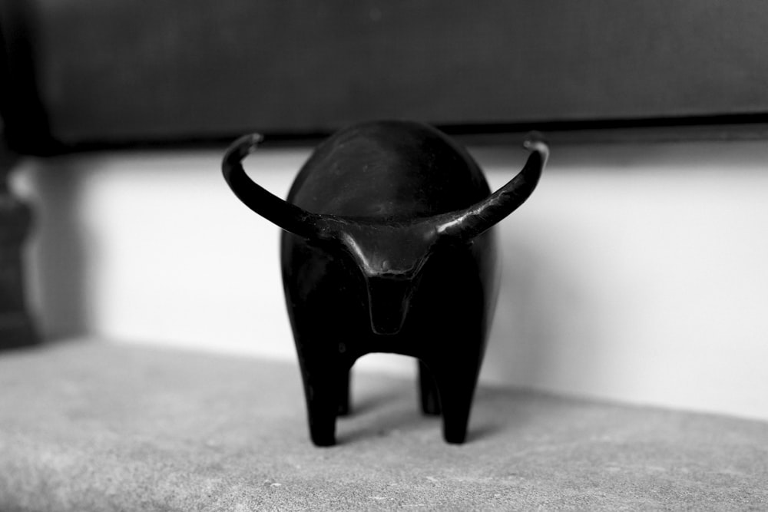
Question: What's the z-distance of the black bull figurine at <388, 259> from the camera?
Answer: 46.4 centimeters, roughly.

